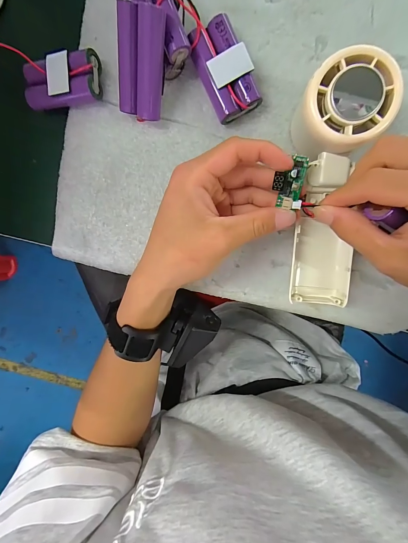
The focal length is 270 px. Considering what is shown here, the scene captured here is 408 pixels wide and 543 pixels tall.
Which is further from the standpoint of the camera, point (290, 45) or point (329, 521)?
point (290, 45)

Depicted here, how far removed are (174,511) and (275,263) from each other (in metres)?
0.195

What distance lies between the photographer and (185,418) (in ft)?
1.018

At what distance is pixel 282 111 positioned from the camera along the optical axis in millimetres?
217

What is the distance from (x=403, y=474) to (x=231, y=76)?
32.6 cm

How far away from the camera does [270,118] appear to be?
0.718ft

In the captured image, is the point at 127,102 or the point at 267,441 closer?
the point at 127,102

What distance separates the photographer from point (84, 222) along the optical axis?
248 millimetres

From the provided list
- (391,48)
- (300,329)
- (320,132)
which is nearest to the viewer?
(320,132)

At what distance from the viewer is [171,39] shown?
187mm

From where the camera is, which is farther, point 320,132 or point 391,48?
point 391,48

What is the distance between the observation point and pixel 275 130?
219 mm

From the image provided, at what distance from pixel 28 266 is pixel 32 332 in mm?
273

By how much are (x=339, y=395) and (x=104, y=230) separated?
0.298 metres

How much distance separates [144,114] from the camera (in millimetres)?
210

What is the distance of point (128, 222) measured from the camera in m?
0.242

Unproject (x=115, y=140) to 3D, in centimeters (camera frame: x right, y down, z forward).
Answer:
(-7.6, -11.2, 22.9)

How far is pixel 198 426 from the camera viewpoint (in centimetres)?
29.4

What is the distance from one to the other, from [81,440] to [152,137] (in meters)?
0.287

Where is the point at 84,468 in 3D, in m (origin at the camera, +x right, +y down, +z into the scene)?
(-0.101, 0.167, 0.228)

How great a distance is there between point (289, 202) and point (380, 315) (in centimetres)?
13.1

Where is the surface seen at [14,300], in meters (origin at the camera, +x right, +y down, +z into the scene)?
(-0.756, 0.116, 1.072)

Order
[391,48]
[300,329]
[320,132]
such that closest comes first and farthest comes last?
[320,132], [391,48], [300,329]
